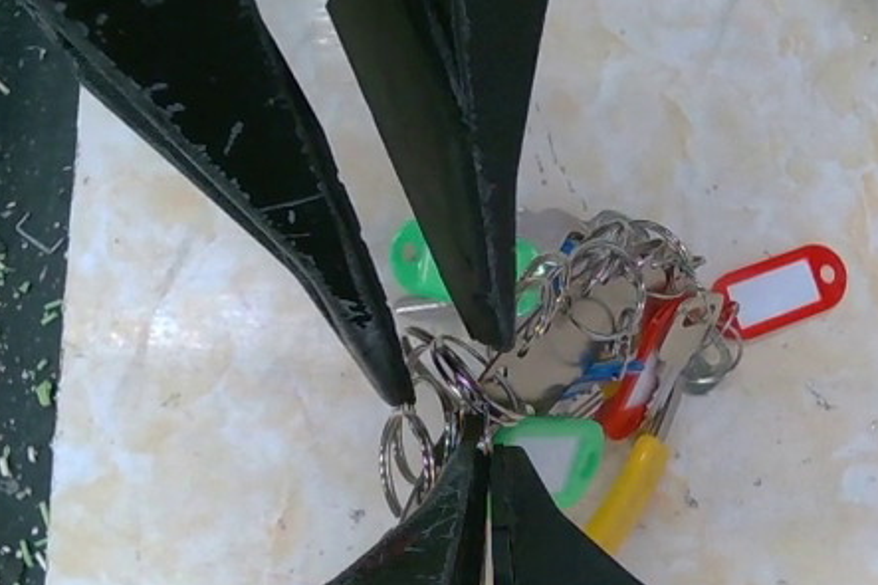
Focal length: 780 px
Question: If the wrist camera rolled 180 degrees about its lens axis, on which side of the red tag @ (789,288) would the green tag @ (561,447) appear, right or left?
Answer: Right.

Question: In a copy of this image mirrored top-to-bottom, is the green tag @ (561,447) to the right or left of the red tag @ (789,288)?
Answer: Left.

